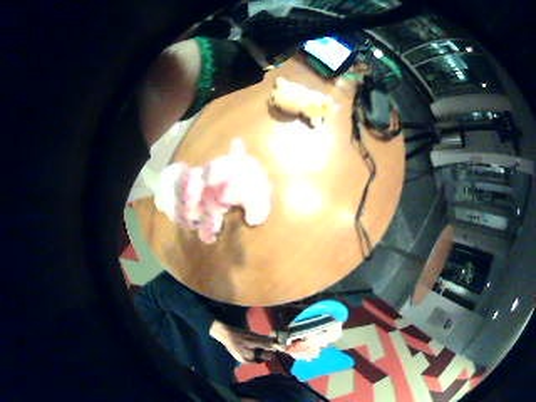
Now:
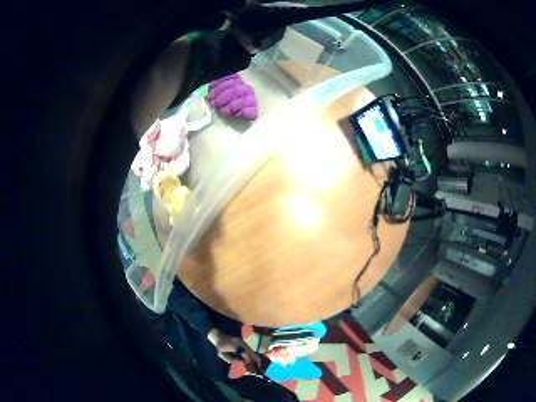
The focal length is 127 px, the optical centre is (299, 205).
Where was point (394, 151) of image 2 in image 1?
[344, 53]
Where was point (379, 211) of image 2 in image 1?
[358, 120]
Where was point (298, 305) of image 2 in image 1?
[290, 263]
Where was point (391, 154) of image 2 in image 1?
[342, 58]
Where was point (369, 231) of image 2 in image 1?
[354, 145]
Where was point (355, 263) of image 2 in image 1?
[352, 189]
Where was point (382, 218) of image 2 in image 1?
[365, 130]
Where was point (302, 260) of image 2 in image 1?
[273, 184]
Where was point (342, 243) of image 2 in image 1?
[323, 158]
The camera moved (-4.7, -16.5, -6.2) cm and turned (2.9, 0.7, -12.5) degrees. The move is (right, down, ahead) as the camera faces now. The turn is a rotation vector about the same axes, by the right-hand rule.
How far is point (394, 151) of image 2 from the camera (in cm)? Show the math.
Match in image 1: (344, 53)
Lens distortion: too large to triangulate
Depth ≈ 20.8 cm
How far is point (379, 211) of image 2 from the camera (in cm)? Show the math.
Match in image 1: (358, 120)
Lens distortion: too large to triangulate
Depth ≈ 31.8 cm
